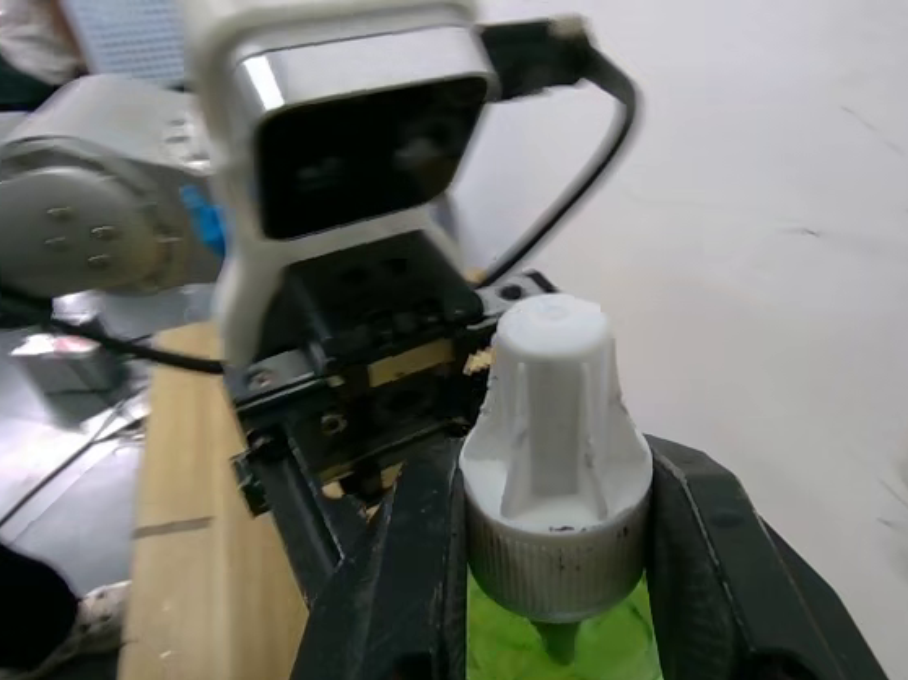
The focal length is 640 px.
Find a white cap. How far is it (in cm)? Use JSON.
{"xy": [555, 459], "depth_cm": 8.0}
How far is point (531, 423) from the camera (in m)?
0.078
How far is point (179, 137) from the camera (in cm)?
18.5
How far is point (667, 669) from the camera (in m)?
0.078
